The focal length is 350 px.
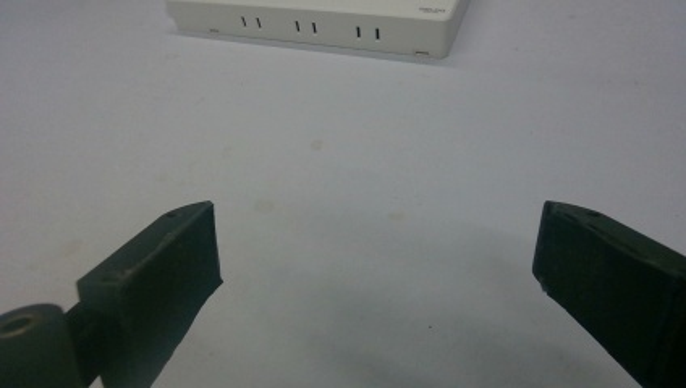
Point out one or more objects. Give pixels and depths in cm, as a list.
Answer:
- power strip [319,25]: 22.7 cm

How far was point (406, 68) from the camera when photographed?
211mm

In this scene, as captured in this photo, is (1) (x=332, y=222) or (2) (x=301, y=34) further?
(2) (x=301, y=34)

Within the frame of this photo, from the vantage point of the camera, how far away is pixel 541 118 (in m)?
0.171

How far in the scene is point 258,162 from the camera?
0.177 m

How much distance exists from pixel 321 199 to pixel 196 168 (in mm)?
70

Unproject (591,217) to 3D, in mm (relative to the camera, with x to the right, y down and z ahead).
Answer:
(57, 6, 80)

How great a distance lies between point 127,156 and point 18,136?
0.287 feet

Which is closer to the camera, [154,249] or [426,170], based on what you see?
[154,249]

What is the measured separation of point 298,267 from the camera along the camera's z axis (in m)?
0.138

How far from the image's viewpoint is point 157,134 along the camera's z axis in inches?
7.90

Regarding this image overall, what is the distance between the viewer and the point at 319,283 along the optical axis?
5.22 inches

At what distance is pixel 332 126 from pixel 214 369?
0.402ft

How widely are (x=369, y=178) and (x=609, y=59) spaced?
0.509 ft

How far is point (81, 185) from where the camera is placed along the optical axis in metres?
0.183

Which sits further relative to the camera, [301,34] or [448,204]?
[301,34]

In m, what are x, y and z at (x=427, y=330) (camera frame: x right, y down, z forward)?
(0.029, 0.046, 0.118)

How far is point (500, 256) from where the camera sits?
13.0cm
